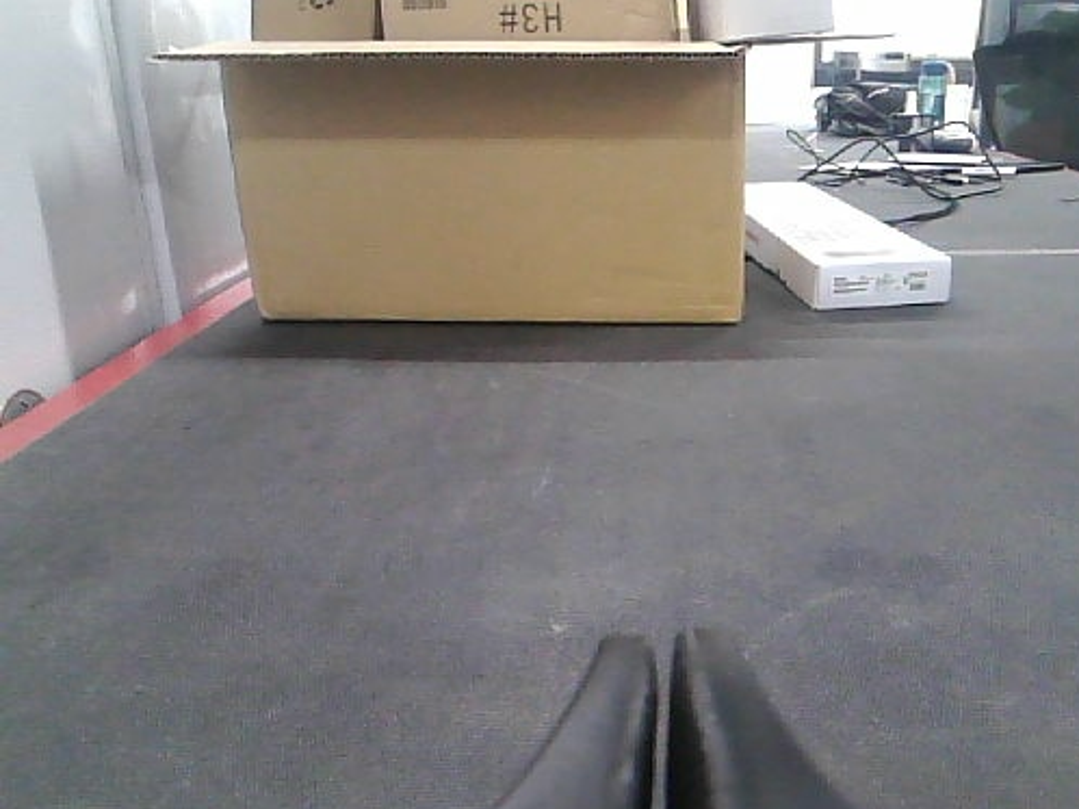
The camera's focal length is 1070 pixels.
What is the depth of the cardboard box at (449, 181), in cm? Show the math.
Physical size ≈ 44.4 cm
Opposite edges: (236, 180), (741, 183)
Size in the image = √((741 − 236)² + (183 − 180)²) = 505 px
Depth = focal length × physical size ÷ size in the image = 1070 × 44.4 ÷ 505 = 94.1 cm
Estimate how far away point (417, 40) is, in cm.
93.4
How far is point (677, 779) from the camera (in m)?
0.114
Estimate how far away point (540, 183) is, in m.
0.942
